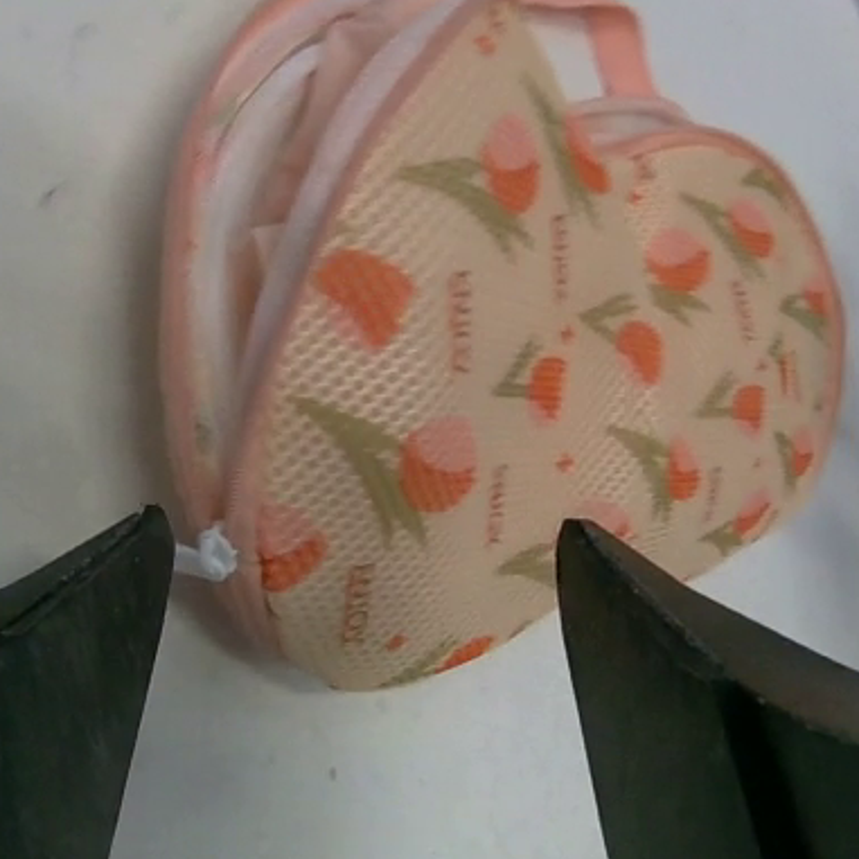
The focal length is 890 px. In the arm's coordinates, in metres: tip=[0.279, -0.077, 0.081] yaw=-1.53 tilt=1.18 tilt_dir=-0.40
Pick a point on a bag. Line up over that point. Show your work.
Bag: pixel (476, 310)
Going straight down, the gripper lands at: (237, 529)
Offset right in the picture ≈ 0.050 m
Offset up in the picture ≈ 0.050 m
Picture right, in the arm's axes = (cos(yaw), sin(yaw)) = (cos(-1.53), sin(-1.53)) = (0.041, -0.999)
Picture up, in the arm's axes = (-sin(yaw), cos(yaw)) = (0.999, 0.041)
Move = offset right · picture right + offset up · picture up = 0.050 · (0.041, -0.999) + 0.050 · (0.999, 0.041) = (0.052, -0.048) m
New position = tip + move = (0.279, -0.077) + (0.052, -0.048) = (0.331, -0.125) m
Length of the move = √(0.052² + (-0.048)²) = 0.071 m
Lined up before the move (within 0.02 m)? 0.071 ≥ 0.02, so no
